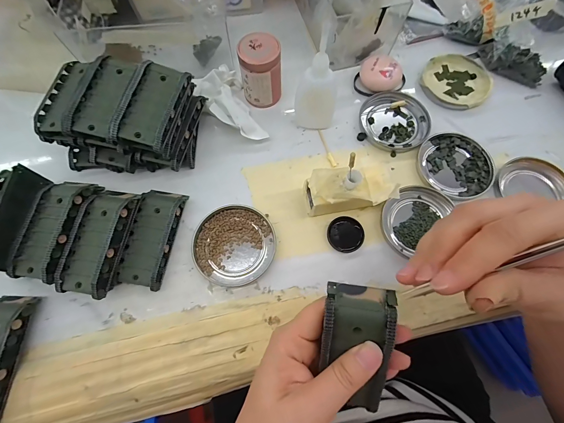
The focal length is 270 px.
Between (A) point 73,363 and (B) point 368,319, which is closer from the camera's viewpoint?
(B) point 368,319

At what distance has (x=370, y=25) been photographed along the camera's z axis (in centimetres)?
30.4

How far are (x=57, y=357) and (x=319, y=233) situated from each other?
25.9cm

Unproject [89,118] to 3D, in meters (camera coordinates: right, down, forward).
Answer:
(-0.178, -0.086, 0.254)

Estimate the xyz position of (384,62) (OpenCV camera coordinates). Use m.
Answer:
(0.121, -0.177, 0.325)

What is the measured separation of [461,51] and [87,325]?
0.54 m

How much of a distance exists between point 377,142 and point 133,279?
0.29 m

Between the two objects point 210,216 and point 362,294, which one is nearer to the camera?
point 362,294

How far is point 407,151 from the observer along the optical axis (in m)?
0.31

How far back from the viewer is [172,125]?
0.872 ft

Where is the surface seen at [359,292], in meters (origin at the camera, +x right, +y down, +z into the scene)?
(0.050, 0.052, 0.177)

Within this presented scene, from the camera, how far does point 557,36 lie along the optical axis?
0.39 metres

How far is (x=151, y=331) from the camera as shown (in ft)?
0.80

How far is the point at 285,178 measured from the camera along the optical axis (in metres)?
0.30

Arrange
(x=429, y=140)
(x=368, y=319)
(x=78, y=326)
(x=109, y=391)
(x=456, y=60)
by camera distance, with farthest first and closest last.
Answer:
(x=456, y=60) > (x=429, y=140) > (x=78, y=326) > (x=109, y=391) > (x=368, y=319)

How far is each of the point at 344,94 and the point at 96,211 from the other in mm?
304

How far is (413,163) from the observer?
0.995 ft

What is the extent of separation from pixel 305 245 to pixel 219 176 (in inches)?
4.74

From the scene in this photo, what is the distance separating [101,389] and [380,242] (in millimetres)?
278

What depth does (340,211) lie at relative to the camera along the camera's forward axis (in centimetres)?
28.4

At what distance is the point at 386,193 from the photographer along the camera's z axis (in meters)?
0.26

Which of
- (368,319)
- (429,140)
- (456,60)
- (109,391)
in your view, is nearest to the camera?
(368,319)

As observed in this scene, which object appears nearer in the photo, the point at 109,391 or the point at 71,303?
the point at 109,391
